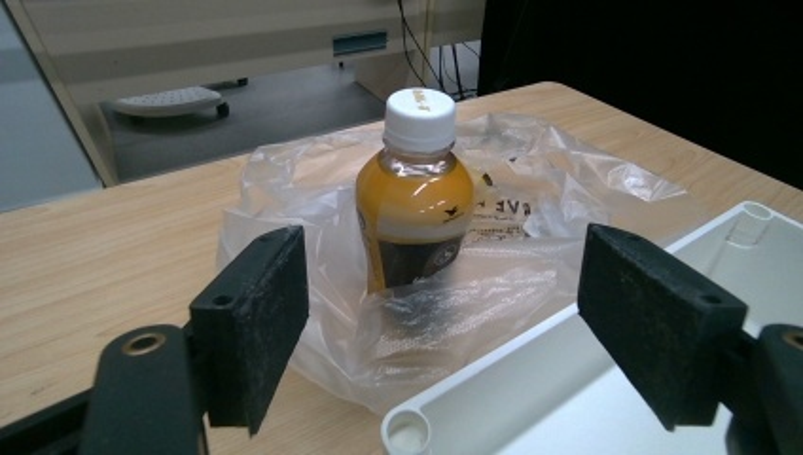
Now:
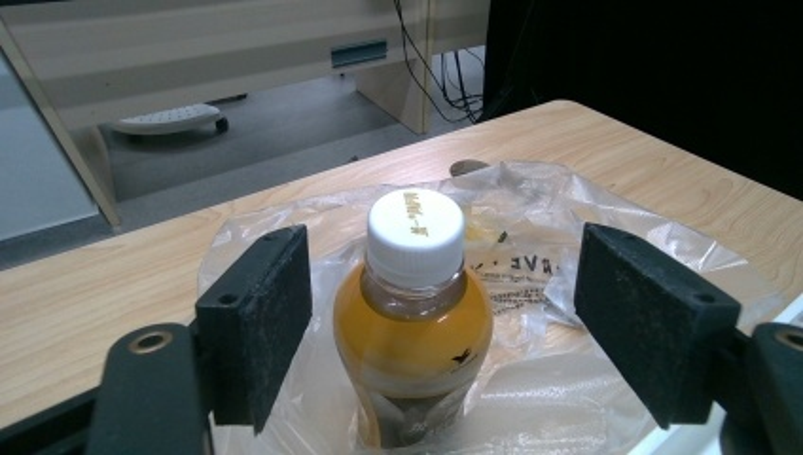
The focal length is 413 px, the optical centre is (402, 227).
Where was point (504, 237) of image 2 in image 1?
[491, 181]
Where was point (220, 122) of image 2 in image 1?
[221, 107]
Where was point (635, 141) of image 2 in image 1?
[613, 117]
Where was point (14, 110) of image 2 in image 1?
[22, 85]
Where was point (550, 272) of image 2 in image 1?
[529, 213]
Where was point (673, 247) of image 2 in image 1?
[630, 182]
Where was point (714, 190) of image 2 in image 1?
[679, 159]
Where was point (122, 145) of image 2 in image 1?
[124, 126]
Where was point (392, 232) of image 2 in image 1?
[405, 107]
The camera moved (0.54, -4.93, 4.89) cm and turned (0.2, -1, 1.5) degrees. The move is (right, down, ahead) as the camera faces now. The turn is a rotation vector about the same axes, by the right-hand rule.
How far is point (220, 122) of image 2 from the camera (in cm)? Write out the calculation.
In image 1: (221, 107)
Lens distortion: small
Without the rotation = (221, 107) rotated by (-0.2, 1, -1.5) degrees = (227, 114)
Disparity in y = 114 - 122 = -8 px, too small to triangulate
Depth ~ 172.8 cm
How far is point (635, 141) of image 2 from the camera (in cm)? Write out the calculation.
In image 1: (613, 117)
Lens distortion: small
Without the rotation = (613, 117) rotated by (-0.2, 1, -1.5) degrees = (619, 112)
Disparity in y = 112 - 141 = -29 px
Pixels from centre = 112 - 227 = -115 px
Depth = (focal length * move down - pixels from centre * move ahead) / disparity = (413 * (-4.93) - (-115) * 4.89) / (-29) = (-2036.09 - (-562.35)) / (-29) = -1473.74 / (-29) = 50.8 cm
